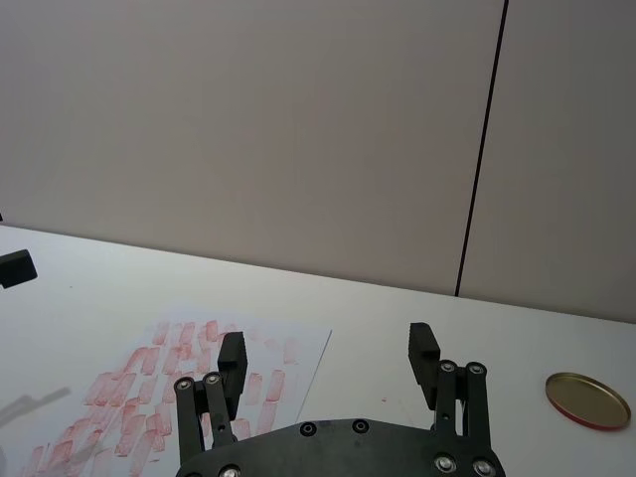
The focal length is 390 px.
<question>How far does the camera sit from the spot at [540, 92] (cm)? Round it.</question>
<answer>42 centimetres</answer>
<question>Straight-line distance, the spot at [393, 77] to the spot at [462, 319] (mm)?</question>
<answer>302 millimetres</answer>
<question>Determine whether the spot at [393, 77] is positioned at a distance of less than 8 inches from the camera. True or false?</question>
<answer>false</answer>
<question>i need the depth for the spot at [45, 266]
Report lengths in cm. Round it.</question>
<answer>58 centimetres</answer>
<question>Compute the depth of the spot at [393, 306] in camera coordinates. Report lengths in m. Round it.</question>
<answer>0.50 metres</answer>
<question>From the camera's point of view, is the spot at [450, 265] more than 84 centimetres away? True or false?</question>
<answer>false</answer>
